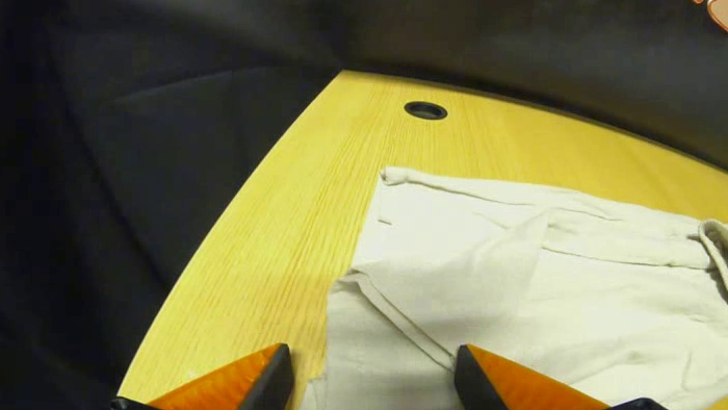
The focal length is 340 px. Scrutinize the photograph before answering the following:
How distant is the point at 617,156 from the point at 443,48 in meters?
0.299

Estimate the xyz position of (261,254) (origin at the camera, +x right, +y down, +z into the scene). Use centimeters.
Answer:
(-6.4, 3.4, 19.7)

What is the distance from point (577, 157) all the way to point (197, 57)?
522mm

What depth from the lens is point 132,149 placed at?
16.60 inches

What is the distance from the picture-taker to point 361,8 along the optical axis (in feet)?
1.221

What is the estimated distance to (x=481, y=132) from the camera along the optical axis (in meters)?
0.359

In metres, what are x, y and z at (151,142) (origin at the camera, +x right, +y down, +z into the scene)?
(-0.333, -0.113, 0.435)

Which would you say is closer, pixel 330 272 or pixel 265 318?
pixel 265 318

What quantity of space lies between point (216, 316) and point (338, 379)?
0.249ft

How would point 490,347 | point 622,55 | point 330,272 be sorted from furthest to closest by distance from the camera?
point 622,55, point 330,272, point 490,347

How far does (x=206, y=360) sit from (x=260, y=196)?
0.143 m

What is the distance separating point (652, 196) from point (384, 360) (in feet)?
1.250

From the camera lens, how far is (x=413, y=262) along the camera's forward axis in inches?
7.62

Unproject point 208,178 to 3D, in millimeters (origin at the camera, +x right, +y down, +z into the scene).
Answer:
(-264, -52, 519)

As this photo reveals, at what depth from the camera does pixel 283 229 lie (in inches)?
8.54

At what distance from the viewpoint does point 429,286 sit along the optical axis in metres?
0.178

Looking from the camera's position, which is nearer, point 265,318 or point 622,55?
point 265,318

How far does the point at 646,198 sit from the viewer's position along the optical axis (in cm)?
28.2

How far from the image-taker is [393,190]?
25.2 cm

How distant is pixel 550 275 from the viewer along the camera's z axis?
0.187 m

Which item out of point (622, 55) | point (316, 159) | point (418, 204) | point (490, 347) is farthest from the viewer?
point (622, 55)

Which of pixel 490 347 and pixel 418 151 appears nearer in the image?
pixel 490 347

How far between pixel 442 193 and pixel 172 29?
1.399ft
